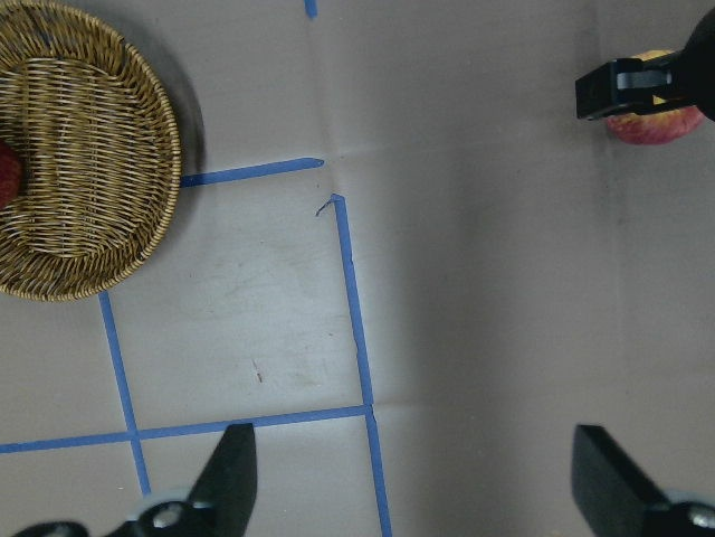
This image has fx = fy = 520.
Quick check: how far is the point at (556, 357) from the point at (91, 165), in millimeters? 451 millimeters.
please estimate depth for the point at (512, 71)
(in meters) 0.435 meters.
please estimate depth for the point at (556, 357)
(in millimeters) 471 millimeters.
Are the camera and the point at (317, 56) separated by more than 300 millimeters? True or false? True.
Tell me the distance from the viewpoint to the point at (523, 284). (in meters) 0.462 meters.
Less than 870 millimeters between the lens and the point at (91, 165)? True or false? True.
